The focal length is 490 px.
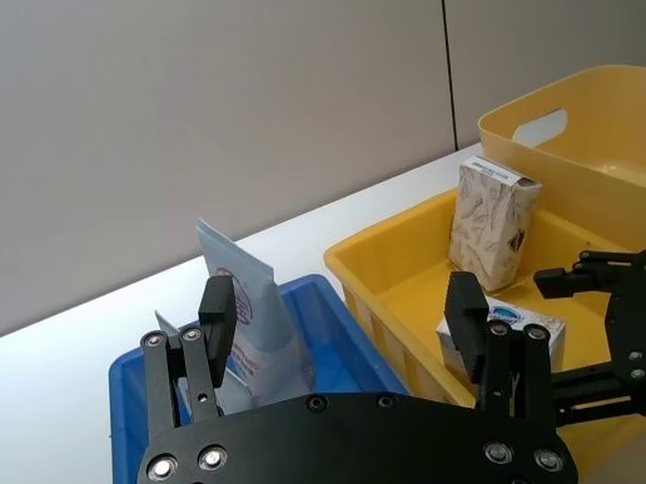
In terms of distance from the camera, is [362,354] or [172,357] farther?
[362,354]

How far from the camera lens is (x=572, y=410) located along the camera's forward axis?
0.22m

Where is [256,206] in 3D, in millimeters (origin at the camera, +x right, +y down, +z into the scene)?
(-79, -42, 581)

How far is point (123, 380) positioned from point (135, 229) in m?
0.21

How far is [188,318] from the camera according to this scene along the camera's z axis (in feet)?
1.55

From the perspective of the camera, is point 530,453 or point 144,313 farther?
point 144,313

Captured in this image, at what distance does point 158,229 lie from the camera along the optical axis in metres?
0.54

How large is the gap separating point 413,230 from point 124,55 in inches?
12.07

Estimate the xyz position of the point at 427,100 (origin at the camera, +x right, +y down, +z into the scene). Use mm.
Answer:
(136, -184, 634)

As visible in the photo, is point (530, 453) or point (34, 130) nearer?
point (530, 453)

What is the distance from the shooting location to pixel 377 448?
0.11 metres

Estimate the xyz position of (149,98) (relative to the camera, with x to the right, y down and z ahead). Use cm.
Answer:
(-16.6, -13.8, 46.6)

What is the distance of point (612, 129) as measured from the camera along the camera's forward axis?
0.48 m

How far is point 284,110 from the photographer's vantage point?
541mm

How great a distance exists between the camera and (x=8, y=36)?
39.1cm

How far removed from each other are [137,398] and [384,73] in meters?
0.44

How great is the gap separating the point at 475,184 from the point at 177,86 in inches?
11.62

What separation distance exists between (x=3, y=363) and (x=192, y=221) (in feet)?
0.74

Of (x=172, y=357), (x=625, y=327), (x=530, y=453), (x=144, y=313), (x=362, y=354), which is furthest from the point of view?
(x=144, y=313)

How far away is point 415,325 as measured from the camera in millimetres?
418

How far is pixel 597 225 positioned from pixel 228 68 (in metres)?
0.36

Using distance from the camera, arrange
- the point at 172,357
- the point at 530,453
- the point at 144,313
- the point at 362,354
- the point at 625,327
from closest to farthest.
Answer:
the point at 530,453
the point at 172,357
the point at 625,327
the point at 362,354
the point at 144,313

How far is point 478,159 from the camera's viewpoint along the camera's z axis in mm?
388
